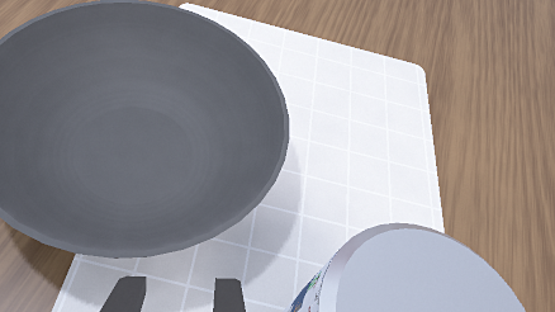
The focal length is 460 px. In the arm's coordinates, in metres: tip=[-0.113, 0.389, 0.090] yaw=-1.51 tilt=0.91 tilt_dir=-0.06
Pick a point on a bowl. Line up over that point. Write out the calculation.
Bowl: pixel (121, 128)
Going straight down, the gripper lands: below the picture
Offset right in the picture ≈ -0.038 m
Offset up in the picture ≈ 0.140 m
Picture right, in the arm's axes = (cos(yaw), sin(yaw)) = (cos(-1.51), sin(-1.51)) = (0.061, -0.998)
Picture up, in the arm's axes = (-sin(yaw), cos(yaw)) = (0.998, 0.061)
Move = offset right × picture right + offset up × picture up = -0.038 × (0.061, -0.998) + 0.140 × (0.998, 0.061) = (0.137, 0.046) m
New position = tip + move = (-0.113, 0.389) + (0.137, 0.046) = (0.024, 0.435) m
Length of the move = √(0.137² + 0.046²) = 0.145 m
Lined up before moving (within 0.02 m)? 0.145 ≥ 0.02, so no
